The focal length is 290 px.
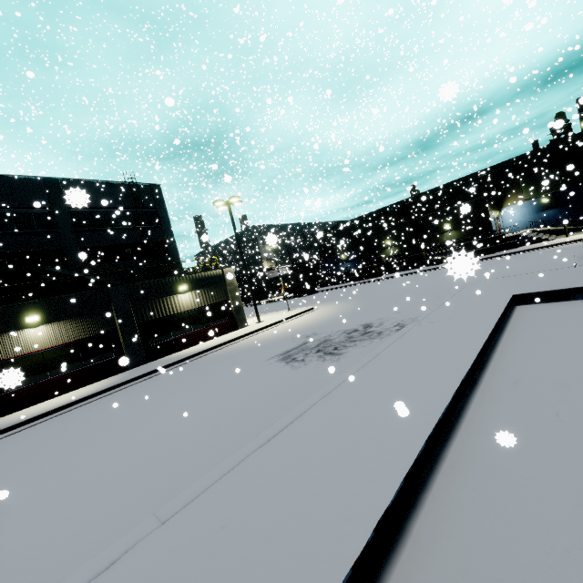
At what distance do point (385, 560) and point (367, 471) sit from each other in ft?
2.92

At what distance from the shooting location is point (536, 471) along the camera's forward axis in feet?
12.4

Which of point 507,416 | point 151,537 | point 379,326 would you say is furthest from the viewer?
point 379,326

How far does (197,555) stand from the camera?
3266 millimetres

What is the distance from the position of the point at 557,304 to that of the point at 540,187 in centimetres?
3665

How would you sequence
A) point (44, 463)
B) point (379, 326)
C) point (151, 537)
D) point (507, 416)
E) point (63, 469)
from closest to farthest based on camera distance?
point (151, 537) < point (507, 416) < point (63, 469) < point (44, 463) < point (379, 326)

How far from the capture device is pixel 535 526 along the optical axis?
3.12 meters

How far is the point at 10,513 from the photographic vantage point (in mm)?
5613

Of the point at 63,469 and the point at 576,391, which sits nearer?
the point at 576,391

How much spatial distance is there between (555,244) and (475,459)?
30.4 metres

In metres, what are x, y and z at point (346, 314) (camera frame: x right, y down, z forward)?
(3.46, 1.46, 18.30)

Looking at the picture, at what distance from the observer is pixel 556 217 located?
3606 cm

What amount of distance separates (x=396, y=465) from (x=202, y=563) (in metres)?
2.54

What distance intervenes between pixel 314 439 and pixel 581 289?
445 inches

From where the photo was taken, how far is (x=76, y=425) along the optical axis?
32.7 feet

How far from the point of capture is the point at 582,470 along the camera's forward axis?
11.9 ft

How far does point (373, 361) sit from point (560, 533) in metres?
5.10

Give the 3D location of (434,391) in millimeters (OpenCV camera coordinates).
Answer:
(2715, 1899, 5551)

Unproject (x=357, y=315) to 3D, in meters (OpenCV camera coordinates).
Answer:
(3.85, 1.41, 17.00)

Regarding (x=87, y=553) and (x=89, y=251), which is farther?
(x=89, y=251)

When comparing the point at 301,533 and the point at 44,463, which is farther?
the point at 44,463

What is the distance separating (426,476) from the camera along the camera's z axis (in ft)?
13.6

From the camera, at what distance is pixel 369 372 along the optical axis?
734cm
